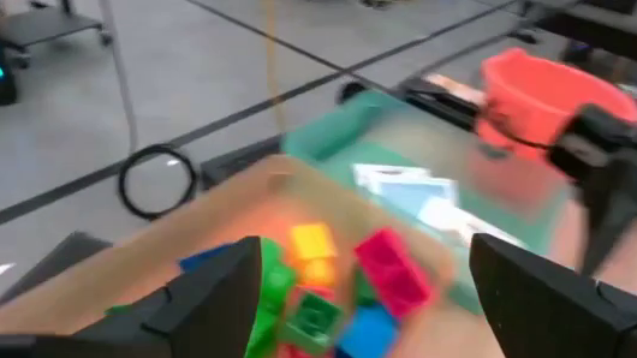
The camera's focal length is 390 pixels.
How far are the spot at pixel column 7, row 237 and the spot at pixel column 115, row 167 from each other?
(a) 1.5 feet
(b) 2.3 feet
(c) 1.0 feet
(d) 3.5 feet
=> a
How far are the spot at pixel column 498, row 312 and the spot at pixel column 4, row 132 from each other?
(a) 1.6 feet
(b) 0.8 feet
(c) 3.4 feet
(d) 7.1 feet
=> d
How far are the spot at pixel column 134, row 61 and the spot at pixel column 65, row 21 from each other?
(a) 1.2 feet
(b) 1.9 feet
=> b
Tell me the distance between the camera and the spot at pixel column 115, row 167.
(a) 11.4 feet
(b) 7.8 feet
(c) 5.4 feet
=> c
